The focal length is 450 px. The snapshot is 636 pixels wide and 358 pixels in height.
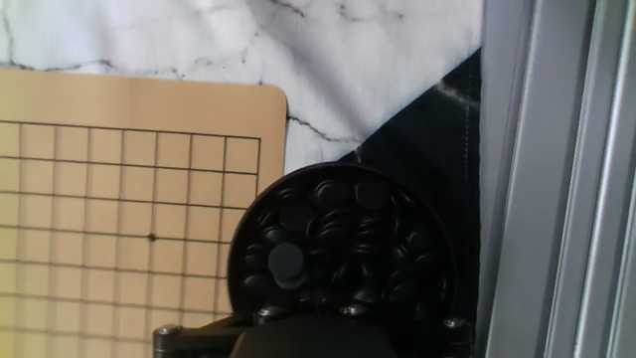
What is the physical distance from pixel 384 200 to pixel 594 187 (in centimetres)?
14.5

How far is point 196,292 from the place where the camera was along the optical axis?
301mm

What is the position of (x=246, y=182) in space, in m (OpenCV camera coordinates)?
(-0.049, 0.005, 0.297)

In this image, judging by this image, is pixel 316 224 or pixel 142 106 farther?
pixel 142 106

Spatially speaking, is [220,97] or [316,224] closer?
[316,224]

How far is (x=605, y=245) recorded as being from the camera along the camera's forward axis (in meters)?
0.293

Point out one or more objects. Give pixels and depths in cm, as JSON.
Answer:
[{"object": "Go board", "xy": [119, 199], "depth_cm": 30.1}]

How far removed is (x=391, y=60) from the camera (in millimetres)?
290

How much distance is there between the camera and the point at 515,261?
0.295 metres

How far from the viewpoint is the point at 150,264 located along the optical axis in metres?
0.302

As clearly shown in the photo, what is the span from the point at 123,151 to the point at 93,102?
0.122 feet

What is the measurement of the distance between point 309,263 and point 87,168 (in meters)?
0.164

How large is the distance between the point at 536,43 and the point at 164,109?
0.806ft

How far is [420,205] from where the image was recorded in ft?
0.833

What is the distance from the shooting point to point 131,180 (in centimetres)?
30.0

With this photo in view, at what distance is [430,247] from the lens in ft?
0.830

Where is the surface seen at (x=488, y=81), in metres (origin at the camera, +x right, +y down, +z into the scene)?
(0.108, -0.061, 0.291)
